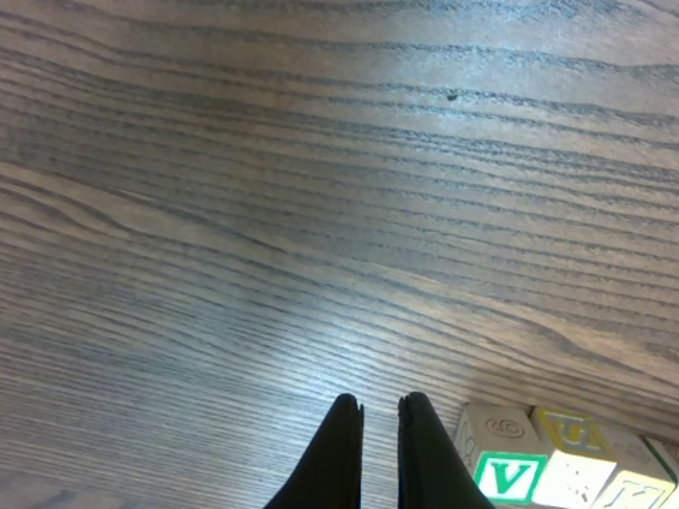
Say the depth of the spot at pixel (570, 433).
about 20.2 cm

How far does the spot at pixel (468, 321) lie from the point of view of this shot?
about 19.8 cm

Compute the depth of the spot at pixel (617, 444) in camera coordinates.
about 20.8 cm

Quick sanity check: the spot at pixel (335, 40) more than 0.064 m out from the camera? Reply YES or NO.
YES

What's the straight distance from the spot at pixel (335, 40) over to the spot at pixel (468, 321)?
about 12.5 cm

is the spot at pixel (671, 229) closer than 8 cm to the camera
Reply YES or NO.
NO

